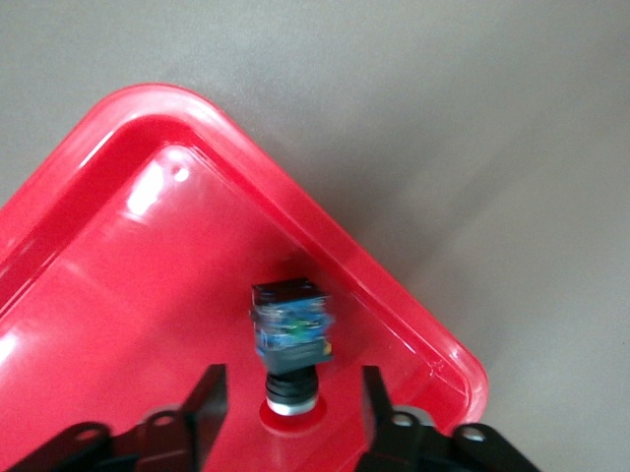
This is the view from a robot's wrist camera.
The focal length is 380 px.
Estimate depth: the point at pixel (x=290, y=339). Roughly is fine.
7 in.

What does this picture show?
A small blue and black part with a ribbed black section and a silvery end is seen over a shiny red tray on a grey surface, with two black gripper fingers at the bottom edge.

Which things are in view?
A tray, a small blue and black object, gripper fingers

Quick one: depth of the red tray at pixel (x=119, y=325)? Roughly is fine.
8 in.

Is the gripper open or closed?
The gripper is open.

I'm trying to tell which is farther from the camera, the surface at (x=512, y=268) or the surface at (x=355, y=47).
The surface at (x=512, y=268).

